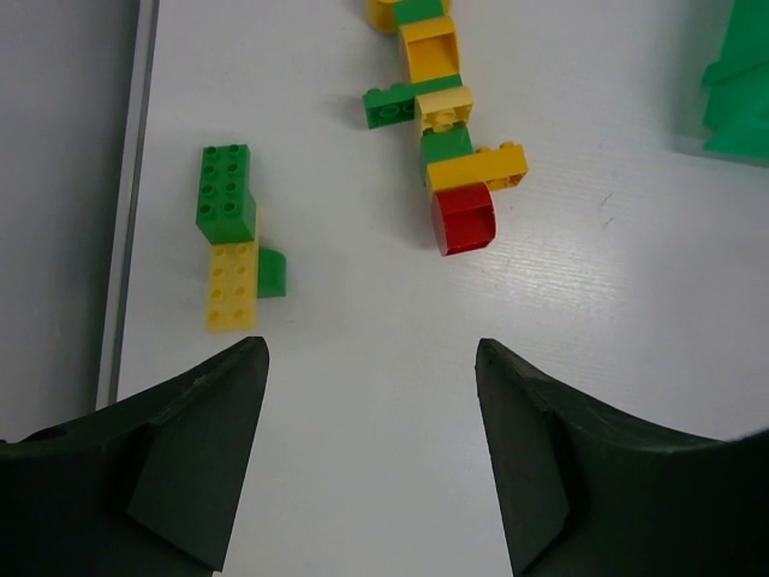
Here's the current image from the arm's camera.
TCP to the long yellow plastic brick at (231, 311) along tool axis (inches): 4.1
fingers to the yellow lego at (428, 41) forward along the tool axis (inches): 8.7
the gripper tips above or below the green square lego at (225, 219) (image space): below
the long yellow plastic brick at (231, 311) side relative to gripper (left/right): left
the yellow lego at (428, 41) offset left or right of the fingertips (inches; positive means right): 1.2
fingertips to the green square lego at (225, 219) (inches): 7.7
